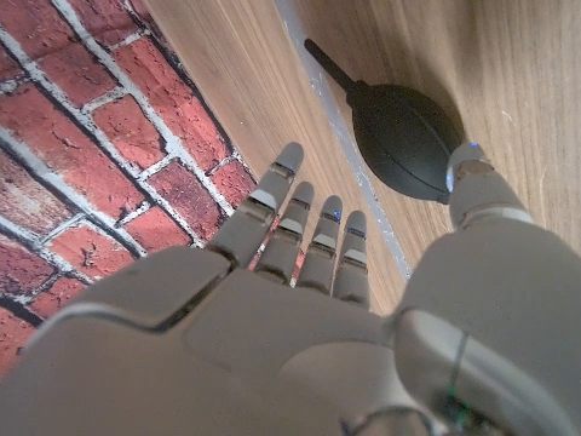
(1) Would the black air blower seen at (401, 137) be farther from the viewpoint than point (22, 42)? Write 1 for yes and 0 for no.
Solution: 0
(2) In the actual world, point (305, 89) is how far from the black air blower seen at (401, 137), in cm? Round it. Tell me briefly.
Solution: The distance is about 13 cm.
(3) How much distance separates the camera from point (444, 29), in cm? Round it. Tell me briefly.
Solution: 14 cm.
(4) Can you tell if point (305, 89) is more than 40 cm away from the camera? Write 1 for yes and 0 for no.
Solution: 0
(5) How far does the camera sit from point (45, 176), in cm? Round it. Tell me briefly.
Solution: It's about 38 cm away.
